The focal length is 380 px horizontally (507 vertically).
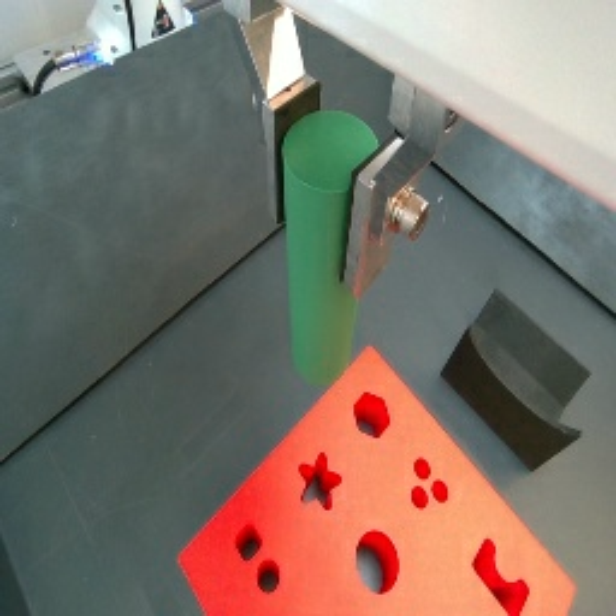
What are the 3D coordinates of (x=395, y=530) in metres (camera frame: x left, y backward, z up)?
(-0.078, -0.310, -0.136)

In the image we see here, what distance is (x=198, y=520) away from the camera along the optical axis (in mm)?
347

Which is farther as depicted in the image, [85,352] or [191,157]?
[191,157]

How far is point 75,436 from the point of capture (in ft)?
1.220

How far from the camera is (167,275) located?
42.5cm

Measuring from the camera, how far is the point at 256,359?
424 millimetres

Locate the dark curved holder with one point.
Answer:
(513,374)

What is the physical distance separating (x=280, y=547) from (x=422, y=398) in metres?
0.206

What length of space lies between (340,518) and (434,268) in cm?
29.9

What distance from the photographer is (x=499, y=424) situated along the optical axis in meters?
0.397

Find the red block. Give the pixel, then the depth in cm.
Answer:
[386,504], 31.8 cm

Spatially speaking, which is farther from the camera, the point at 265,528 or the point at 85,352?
the point at 85,352

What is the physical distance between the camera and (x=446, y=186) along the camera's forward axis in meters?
0.582

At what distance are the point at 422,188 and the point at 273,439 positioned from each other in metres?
0.373

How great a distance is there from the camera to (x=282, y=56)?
0.420 ft

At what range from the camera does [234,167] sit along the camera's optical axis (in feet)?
1.510

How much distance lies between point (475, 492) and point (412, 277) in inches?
8.89

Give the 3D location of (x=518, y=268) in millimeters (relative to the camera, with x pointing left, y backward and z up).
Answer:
(-301, -517, 44)

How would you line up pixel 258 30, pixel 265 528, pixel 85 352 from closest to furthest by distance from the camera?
pixel 258 30, pixel 265 528, pixel 85 352
